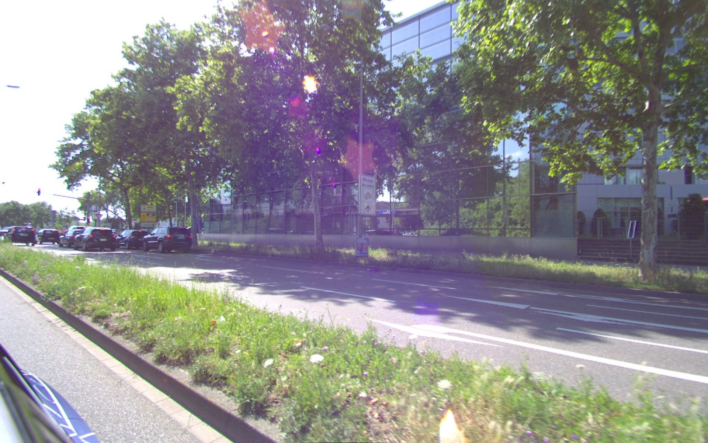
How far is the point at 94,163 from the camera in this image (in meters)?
37.5

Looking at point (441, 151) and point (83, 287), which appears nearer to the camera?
point (83, 287)

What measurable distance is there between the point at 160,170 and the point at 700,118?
3609cm

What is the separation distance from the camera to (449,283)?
1139cm

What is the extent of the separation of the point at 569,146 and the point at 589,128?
1.00 m

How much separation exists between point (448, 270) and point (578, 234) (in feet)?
36.2

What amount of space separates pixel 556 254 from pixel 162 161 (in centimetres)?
2961

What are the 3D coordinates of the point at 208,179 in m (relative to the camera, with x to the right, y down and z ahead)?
(-12.03, -3.41, 31.59)

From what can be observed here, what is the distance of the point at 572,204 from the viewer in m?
20.2

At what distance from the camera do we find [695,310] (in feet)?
25.4

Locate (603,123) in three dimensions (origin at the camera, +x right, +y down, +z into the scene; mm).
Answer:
(8041, -2949, 11591)

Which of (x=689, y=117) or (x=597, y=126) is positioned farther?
(x=597, y=126)

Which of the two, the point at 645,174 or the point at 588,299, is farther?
the point at 645,174

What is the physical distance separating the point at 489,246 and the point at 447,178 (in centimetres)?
822

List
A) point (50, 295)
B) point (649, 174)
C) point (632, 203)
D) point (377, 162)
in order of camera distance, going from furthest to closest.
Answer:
point (632, 203) > point (377, 162) > point (649, 174) > point (50, 295)

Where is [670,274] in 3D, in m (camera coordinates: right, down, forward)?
(9.35, 1.53, 10.70)

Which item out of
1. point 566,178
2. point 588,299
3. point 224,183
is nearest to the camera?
point 588,299

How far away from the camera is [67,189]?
4003cm

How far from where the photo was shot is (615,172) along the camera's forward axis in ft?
47.4

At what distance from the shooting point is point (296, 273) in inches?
534

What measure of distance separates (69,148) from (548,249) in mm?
43139

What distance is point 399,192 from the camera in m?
34.9

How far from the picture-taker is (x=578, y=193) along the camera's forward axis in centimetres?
2007
